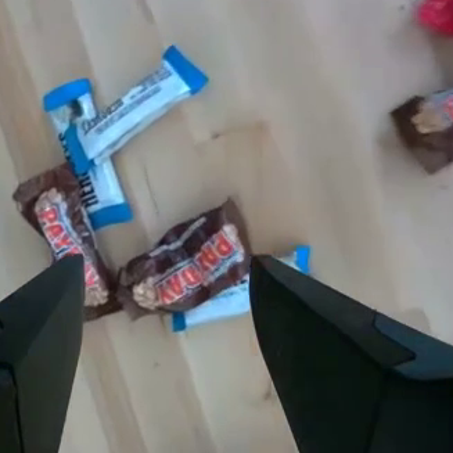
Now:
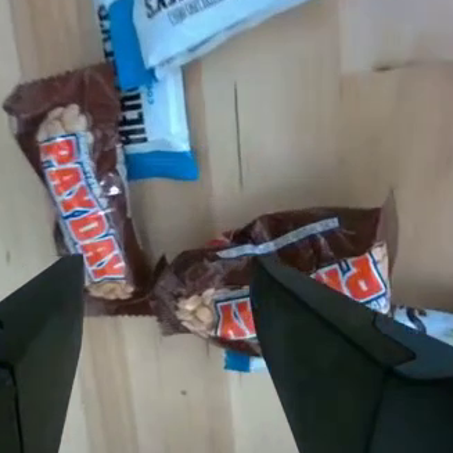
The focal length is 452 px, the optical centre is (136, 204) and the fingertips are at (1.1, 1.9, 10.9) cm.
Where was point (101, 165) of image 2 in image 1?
[74, 220]
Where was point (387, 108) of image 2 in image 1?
[222, 156]
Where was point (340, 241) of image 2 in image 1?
[208, 228]
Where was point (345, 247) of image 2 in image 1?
[211, 229]
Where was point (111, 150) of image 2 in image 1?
[78, 210]
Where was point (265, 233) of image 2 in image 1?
[173, 236]
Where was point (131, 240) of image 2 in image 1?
[100, 262]
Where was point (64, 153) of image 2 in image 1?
[51, 216]
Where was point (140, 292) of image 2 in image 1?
[112, 295]
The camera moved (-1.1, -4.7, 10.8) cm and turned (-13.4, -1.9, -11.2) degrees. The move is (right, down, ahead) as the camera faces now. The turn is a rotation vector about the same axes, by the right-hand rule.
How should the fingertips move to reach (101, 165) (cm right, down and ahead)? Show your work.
Same point in image 1: (74, 220)
Lens distortion: small
Corrected for the turn = (74, 220) rotated by (13.4, 1.9, 11.2) degrees = (96, 103)
Parallax in y = 103 - 165 = -62 px
Pixels from centre = 103 - 204 = -101 px
Depth = (focal length × move down - pixels from centre × move ahead) / parallax = (452 × (-4.7) - (-101) × 10.8) / (-62) = (-2124.4 - (-1090.8)) / (-62) = -1033.6 / (-62) = 16.7 cm
Right of the camera = (x - centre x) × depth / focal length = (101 - 136) × 16.7 / 452 = -1.3 cm
Down from the camera = (y - centre y) × depth / focal length = (165 - 204) × 16.7 / 452 = -1.4 cm
From the fingertips = (right, down, depth) - fingertips = (-1.3, -1.4, 16.7) - (1.1, 1.9, 10.9) = (-2.4, -3.3, 5.8) cm
Is that point where the fingertips would close? no
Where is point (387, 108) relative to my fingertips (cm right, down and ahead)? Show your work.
Same point in image 1: (222, 156)
Lens distortion: small
Corrected for the turn = (222, 156) rotated by (13.4, 1.9, 11.2) degrees = (261, 65)
Parallax in x = 261 - 387 = -126 px
Pixels from centre = 261 - 136 = 125 px
Depth = (focal length × move right - pixels from centre × move ahead) / parallax = (452 × (-1.1) - 125 × 10.8) / (-126) = (-497.2 - 1350) / (-126) = -1847.2 / (-126) = 14.7 cm
Right of the camera = (x - centre x) × depth / focal length = (387 - 136) × 14.7 / 452 = 8.2 cm
Down from the camera = (y - centre y) × depth / focal length = (108 - 204) × 14.7 / 452 = -3.1 cm
From the fingertips = (right, down, depth) - fingertips = (8.2, -3.1, 14.7) - (1.1, 1.9, 10.9) = (7.1, -5.0, 3.8) cm
Is that point where the fingertips would close? no
